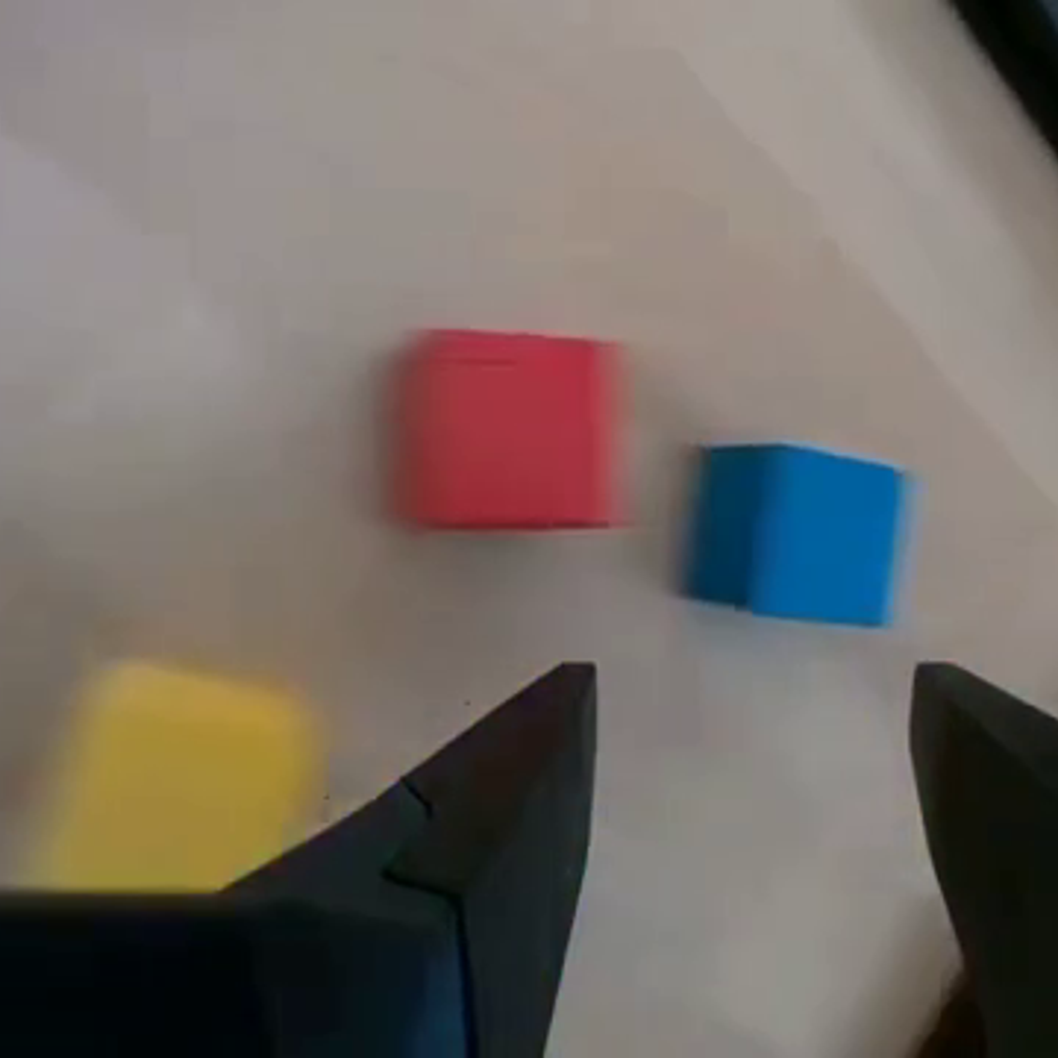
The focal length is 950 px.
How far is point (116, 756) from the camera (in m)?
0.130
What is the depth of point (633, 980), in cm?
18.9
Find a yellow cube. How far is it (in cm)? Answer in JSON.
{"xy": [192, 762], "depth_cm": 13.4}
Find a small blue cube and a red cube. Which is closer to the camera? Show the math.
Small blue cube: pixel (797, 524), depth ≈ 16.6 cm
Red cube: pixel (504, 395), depth ≈ 14.6 cm
Depths: 14.6 < 16.6
Closer to the camera: red cube
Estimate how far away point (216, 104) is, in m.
0.151
